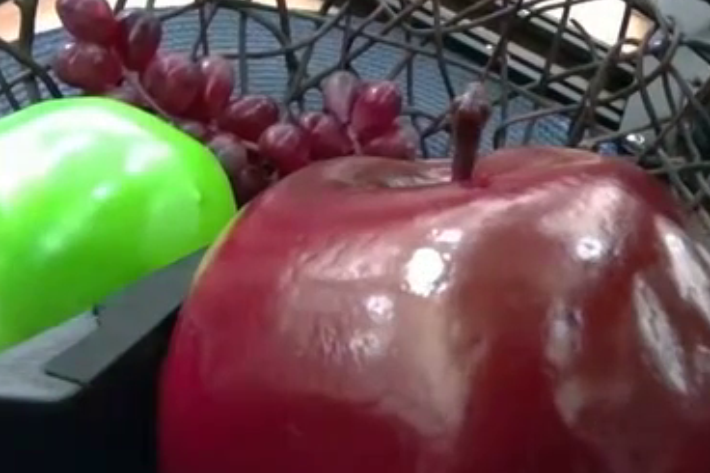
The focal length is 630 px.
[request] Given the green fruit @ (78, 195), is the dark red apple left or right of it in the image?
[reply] Right.
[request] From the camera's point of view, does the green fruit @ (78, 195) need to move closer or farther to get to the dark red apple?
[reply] Closer.
